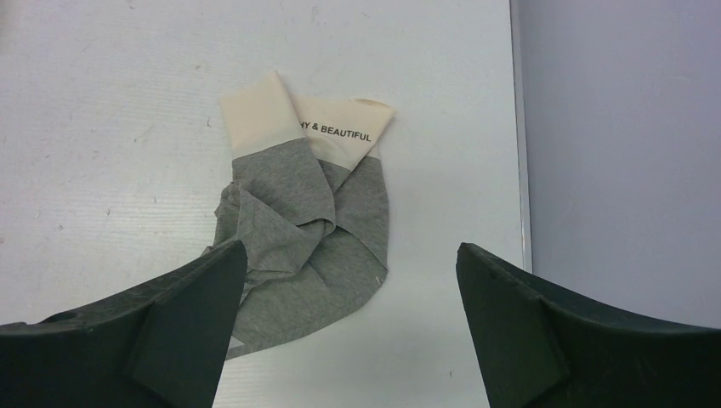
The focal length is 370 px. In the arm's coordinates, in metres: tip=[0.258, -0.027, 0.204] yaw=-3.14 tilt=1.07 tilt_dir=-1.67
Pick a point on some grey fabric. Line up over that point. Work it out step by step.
Grey fabric: at (310, 225)
Where the gripper would land: (314, 263)
Gap right in the picture ~ -0.007 m
Gap up in the picture ~ 0.031 m
Picture right, in the arm's axes = (cos(yaw), sin(yaw)) = (cos(-3.14), sin(-3.14)) = (-1.000, -0.002)
Picture up, in the arm's axes = (-sin(yaw), cos(yaw)) = (0.002, -1.000)
Move = gap right * picture right + gap up * picture up = -0.007 * (-1.000, -0.002) + 0.031 * (0.002, -1.000) = (0.007, -0.031) m
Goal = tip + move = (0.258, -0.027) + (0.007, -0.031) = (0.265, -0.058) m
Length of the move = sqrt(0.007**2 + (-0.031)**2) = 0.032 m
Lined up to begin with (within 0.02 m)? 0.032 >= 0.02, so no
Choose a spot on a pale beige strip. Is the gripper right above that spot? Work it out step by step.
Pale beige strip: at (270, 115)
Where the gripper would land: (314, 263)
Gap right in the picture ~ -0.046 m
Gap up in the picture ~ 0.135 m
Picture right, in the arm's axes = (cos(yaw), sin(yaw)) = (cos(-3.14), sin(-3.14)) = (-1.000, -0.002)
Picture up, in the arm's axes = (-sin(yaw), cos(yaw)) = (0.002, -1.000)
Move = gap right * picture right + gap up * picture up = -0.046 * (-1.000, -0.002) + 0.135 * (0.002, -1.000) = (0.046, -0.135) m
Goal = tip + move = (0.258, -0.027) + (0.046, -0.135) = (0.304, -0.162) m
Length of the move = sqrt(0.046**2 + (-0.135)**2) = 0.143 m
Lined up (within 0.02 m)? 0.143 >= 0.02, so no
